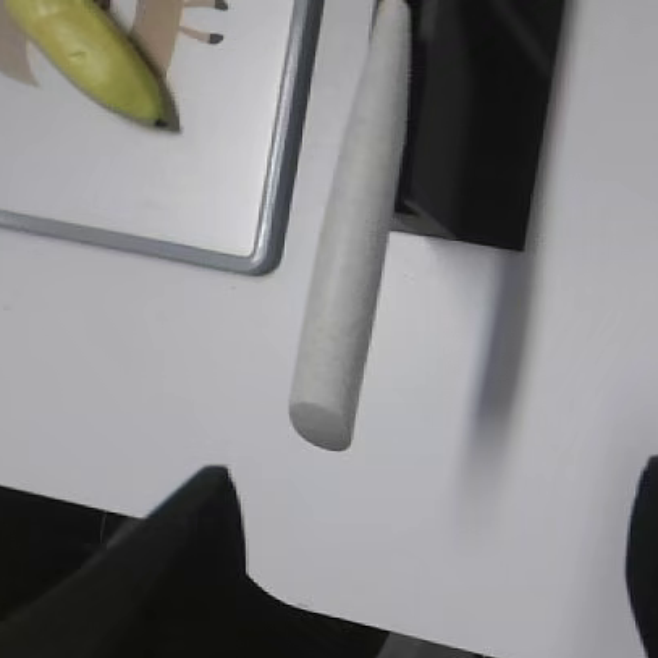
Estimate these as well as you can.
Query: Someone wants to drag the handle to the banana. Do they drag it right or left in the picture? Format: JSON
Result: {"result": "left"}
Query: Which vertical direction in image space increases the gripper's clearance from the banana? Format: JSON
Result: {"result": "down"}
Query: How does the banana compare with the handle in distance from the camera? Answer farther or closer. Format: JSON
Result: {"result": "farther"}
Query: In the photo, compared with the banana, is the handle down or up? Format: JSON
Result: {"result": "down"}
